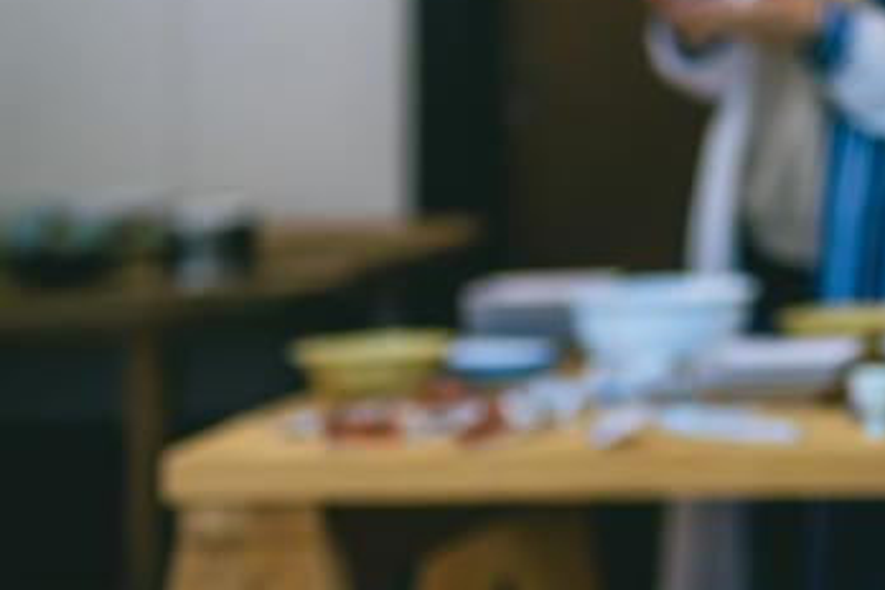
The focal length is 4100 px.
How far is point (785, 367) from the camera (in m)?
4.06
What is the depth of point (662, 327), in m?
4.28
